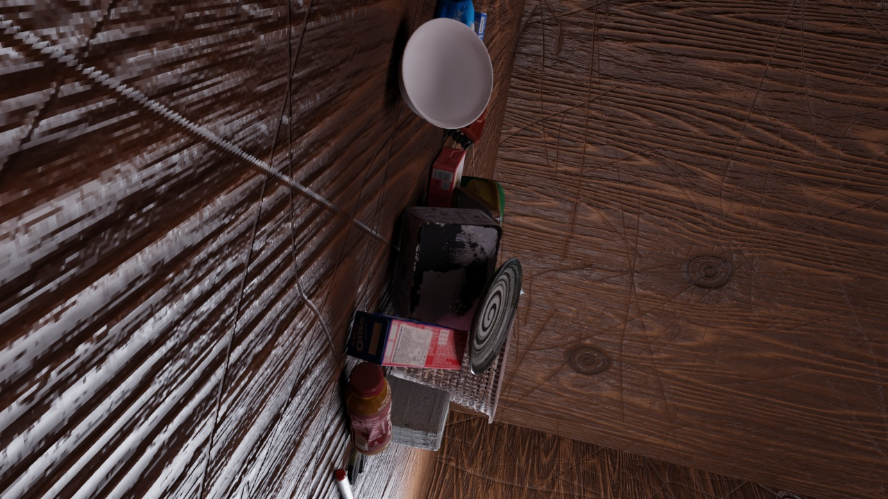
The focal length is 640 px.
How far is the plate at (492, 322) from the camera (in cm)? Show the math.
Opposite edges: (513, 258), (475, 374)
True span ≈ 17.8 cm
Span in pixels = √((513 − 475)² + (374 − 258)²) = 122 px
Distance = focal length × true span / span in pixels = 640 × 17.8 / 122 = 93.4 cm
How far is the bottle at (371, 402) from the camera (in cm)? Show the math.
Opposite edges: (364, 362), (375, 454)
True span ≈ 11.8 cm
Span in pixels = √((375 − 364)² + (454 − 362)²) = 93 px
Distance = focal length × true span / span in pixels = 640 × 11.8 / 93 = 81.2 cm
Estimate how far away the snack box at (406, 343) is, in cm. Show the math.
Opposite edges: (349, 334), (464, 355)
True span ≈ 15.0 cm
Span in pixels = √((464 − 349)² + (355 − 334)²) = 117 px
Distance = focal length × true span / span in pixels = 640 × 15.0 / 117 = 82.1 cm
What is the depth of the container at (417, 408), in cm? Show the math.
Opposite edges: (386, 375), (437, 450)
True span ≈ 15.1 cm
Span in pixels = √((437 − 386)² + (450 − 375)²) = 91 px
Distance = focal length × true span / span in pixels = 640 × 15.1 / 91 = 106.2 cm
